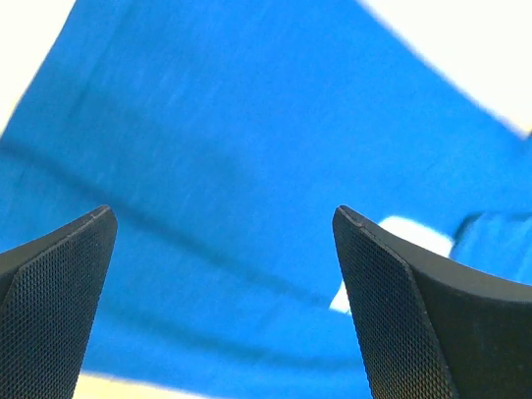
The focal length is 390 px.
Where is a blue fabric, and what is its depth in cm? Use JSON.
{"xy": [217, 94], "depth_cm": 24.5}
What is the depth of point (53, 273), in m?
0.101
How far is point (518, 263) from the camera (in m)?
0.390
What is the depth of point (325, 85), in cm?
27.0
